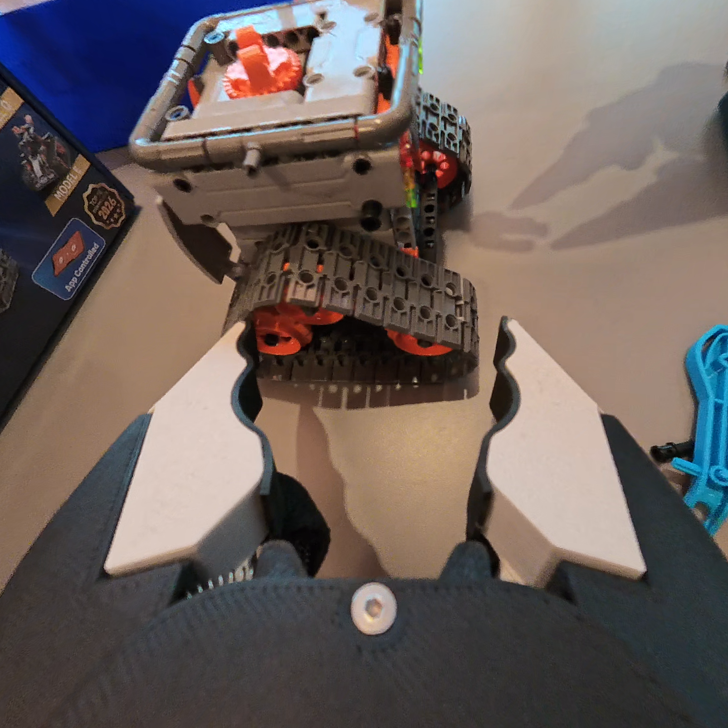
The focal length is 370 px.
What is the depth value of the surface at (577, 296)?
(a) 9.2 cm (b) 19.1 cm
(b) 19.1 cm

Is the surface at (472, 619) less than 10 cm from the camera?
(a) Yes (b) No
(a) Yes

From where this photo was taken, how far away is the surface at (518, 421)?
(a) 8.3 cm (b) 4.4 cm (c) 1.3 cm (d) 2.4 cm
(a) 8.3 cm

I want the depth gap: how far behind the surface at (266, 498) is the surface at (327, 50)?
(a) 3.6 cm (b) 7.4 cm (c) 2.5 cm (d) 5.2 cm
(d) 5.2 cm

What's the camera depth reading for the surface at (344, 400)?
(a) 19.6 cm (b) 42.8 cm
(a) 19.6 cm

